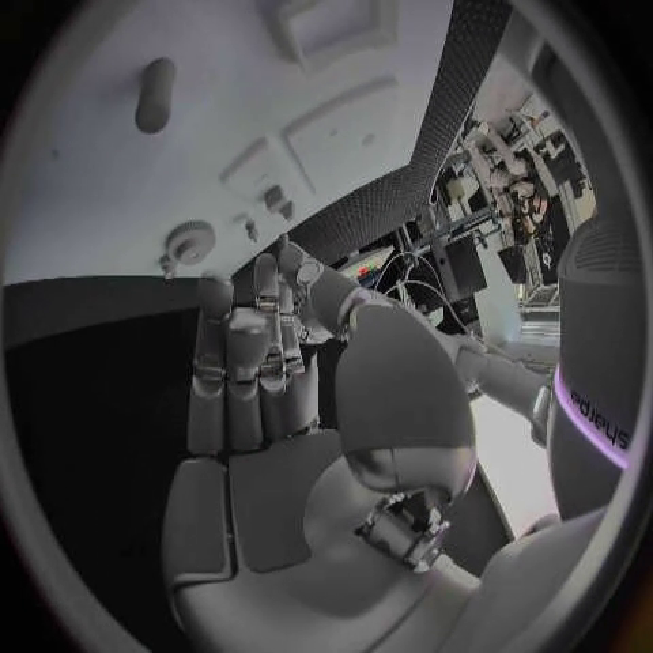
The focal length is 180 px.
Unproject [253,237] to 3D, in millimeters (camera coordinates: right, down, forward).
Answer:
(-84, -88, 207)

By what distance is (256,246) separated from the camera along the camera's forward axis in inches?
11.64

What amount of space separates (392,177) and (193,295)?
43.1 centimetres

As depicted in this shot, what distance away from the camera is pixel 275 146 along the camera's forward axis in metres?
0.13

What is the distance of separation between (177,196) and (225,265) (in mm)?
180

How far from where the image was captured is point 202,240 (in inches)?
7.05

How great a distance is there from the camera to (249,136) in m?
0.11

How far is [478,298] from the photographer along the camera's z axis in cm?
242.8

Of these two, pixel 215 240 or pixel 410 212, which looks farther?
pixel 410 212

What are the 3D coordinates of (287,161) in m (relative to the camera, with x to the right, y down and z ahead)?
(-0.034, -0.135, 0.156)

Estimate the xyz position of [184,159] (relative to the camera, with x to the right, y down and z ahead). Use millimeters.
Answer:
(-106, -103, 95)

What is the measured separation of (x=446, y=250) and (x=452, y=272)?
0.14 metres

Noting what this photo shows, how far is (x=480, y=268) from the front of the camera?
901 millimetres

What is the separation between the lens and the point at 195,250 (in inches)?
7.18

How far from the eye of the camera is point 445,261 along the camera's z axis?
3.130 feet

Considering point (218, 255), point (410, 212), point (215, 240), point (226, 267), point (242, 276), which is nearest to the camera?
point (215, 240)

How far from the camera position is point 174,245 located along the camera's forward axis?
15.8 centimetres

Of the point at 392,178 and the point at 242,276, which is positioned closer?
the point at 392,178

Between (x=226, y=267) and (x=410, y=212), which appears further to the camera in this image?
(x=410, y=212)

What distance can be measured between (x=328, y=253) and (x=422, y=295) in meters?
0.93

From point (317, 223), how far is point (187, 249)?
0.23 meters

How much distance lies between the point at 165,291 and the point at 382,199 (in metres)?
0.44

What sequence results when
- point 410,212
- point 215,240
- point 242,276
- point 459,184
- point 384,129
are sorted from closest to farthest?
point 384,129 → point 215,240 → point 242,276 → point 410,212 → point 459,184
